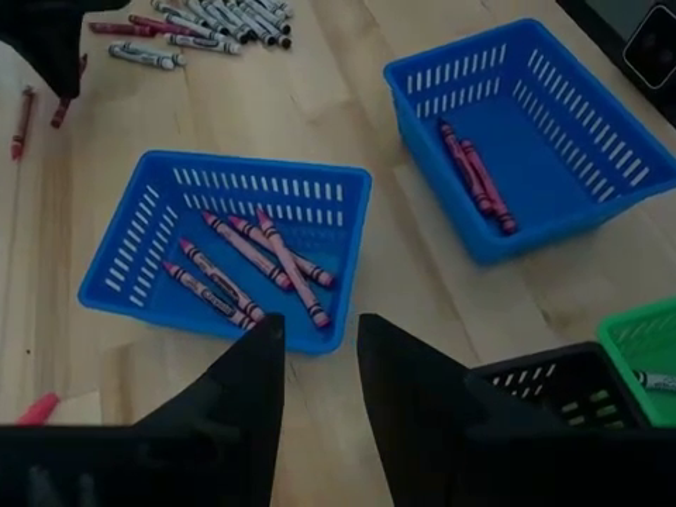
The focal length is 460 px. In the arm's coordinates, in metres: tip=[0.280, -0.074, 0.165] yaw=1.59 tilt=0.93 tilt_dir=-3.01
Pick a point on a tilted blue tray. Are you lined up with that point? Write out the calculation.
Tilted blue tray: at (244, 185)
Where the gripper would land if lowered straight down: (355, 457)
Gap right in the picture ≈ -0.059 m
Gap up in the picture ≈ 0.161 m
Picture right, in the arm's axes = (cos(yaw), sin(yaw)) = (cos(1.59), sin(1.59)) = (-0.019, 1.000)
Picture up, in the arm's axes = (-sin(yaw), cos(yaw)) = (-1.000, -0.019)
Move = gap right × picture right + gap up × picture up = -0.059 × (-0.019, 1.000) + 0.161 × (-1.000, -0.019) = (-0.160, -0.062) m
Goal = tip + move = (0.280, -0.074) + (-0.160, -0.062) = (0.120, -0.136) m
Length of the move = √((-0.160)² + (-0.062)²) = 0.172 m
Lined up (within 0.02 m)? 0.172 ≥ 0.02, so no
